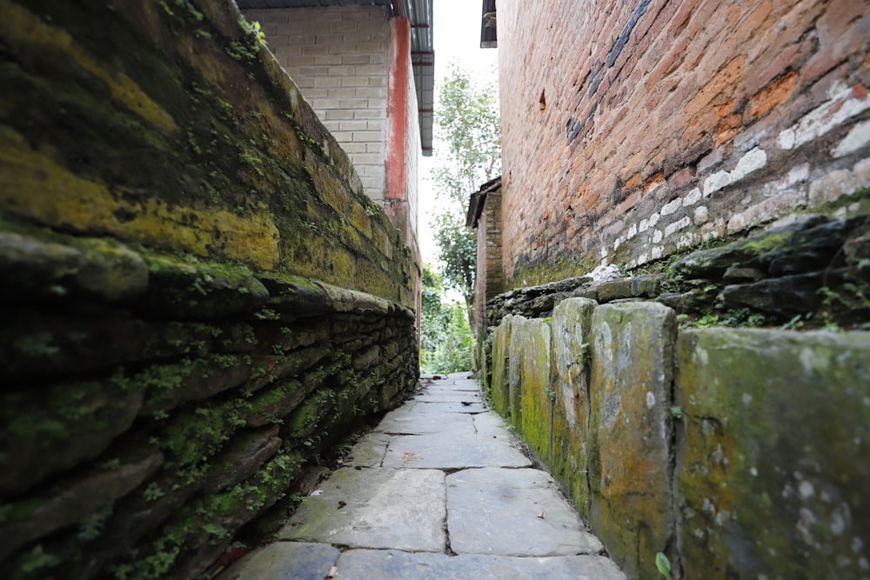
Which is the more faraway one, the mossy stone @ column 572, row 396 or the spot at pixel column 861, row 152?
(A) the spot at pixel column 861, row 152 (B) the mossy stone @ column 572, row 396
(B) the mossy stone @ column 572, row 396

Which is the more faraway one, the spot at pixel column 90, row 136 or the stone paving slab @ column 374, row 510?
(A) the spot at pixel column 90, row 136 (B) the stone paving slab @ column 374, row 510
(B) the stone paving slab @ column 374, row 510

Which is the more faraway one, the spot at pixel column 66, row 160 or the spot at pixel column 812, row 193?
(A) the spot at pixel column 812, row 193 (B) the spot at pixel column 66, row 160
(A) the spot at pixel column 812, row 193

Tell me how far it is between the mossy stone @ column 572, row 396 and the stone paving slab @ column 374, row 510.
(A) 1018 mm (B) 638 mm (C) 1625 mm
(B) 638 mm

